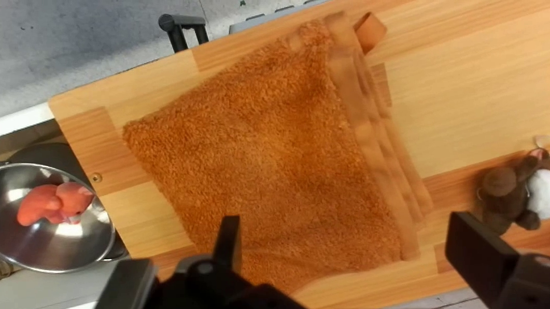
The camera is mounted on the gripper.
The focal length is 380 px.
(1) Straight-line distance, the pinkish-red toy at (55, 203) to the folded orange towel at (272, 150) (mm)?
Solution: ~227 millimetres
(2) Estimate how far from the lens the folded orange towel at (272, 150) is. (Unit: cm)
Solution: ~25.5 centimetres
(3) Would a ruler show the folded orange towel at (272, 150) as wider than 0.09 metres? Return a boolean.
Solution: true
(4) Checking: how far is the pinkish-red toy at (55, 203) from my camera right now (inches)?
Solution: ~13.7 inches
